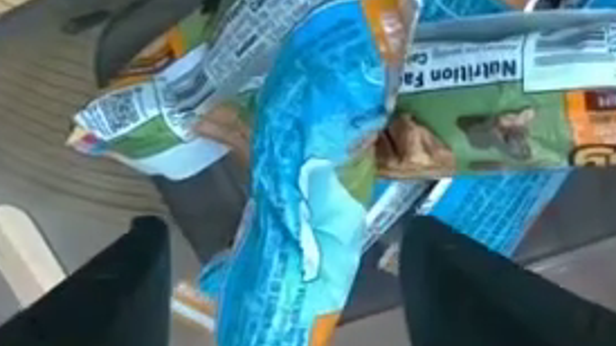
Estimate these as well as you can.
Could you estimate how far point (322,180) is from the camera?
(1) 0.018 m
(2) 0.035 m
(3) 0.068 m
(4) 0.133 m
(4) 0.133 m
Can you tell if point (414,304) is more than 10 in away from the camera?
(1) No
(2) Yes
(1) No
